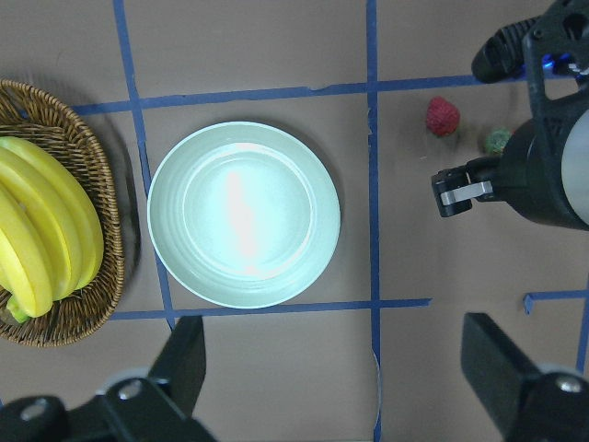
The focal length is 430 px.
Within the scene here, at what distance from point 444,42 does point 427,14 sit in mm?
31

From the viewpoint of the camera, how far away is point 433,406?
20.80 inches

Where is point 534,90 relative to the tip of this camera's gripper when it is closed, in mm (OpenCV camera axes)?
(113, -107, 70)

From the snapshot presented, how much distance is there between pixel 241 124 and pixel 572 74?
27.4 centimetres

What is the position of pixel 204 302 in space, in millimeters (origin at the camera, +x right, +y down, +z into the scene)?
(-111, 96, 496)

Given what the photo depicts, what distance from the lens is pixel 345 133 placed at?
43.8cm

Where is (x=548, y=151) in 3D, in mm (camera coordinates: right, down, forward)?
(132, -36, 229)

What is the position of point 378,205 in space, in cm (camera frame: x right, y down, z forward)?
(8.2, -1.5, 45.8)

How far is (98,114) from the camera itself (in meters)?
0.439

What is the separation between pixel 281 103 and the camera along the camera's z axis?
0.431 meters

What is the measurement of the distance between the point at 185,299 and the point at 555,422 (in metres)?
0.454

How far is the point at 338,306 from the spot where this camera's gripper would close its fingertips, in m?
0.341

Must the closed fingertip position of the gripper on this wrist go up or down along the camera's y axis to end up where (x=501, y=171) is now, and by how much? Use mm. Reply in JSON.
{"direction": "up", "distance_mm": 70}

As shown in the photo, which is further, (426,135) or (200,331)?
(426,135)

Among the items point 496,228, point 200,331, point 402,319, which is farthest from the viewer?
point 402,319

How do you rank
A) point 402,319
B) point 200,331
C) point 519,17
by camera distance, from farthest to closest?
point 402,319
point 519,17
point 200,331

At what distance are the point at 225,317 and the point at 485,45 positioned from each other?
0.382 m

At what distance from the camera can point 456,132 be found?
1.426 feet

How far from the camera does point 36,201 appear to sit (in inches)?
14.99

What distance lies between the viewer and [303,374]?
0.520 m

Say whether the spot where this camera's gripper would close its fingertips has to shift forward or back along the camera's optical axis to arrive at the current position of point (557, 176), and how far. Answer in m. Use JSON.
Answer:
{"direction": "forward", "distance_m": 0.068}

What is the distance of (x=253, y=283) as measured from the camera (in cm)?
47.4

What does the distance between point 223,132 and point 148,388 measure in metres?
0.346

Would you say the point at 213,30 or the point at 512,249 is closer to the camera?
the point at 213,30

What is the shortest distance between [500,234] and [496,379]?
14.96 inches

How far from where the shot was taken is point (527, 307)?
0.482 meters

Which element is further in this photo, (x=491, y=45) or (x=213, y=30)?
(x=213, y=30)
